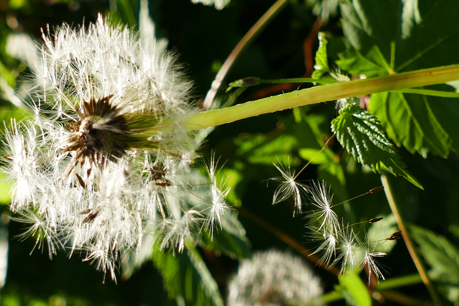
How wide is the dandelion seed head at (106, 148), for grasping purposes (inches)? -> Approximately 1.7 inches.
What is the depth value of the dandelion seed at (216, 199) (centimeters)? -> Looks like 9.0 centimeters.
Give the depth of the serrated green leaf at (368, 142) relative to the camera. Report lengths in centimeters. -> 8.2 centimeters.
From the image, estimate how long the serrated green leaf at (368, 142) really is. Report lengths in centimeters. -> 1.8 centimeters.
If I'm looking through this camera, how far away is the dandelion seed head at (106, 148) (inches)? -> Maybe 3.3 inches.
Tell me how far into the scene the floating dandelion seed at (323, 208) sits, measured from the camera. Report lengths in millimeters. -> Approximately 85 millimeters.
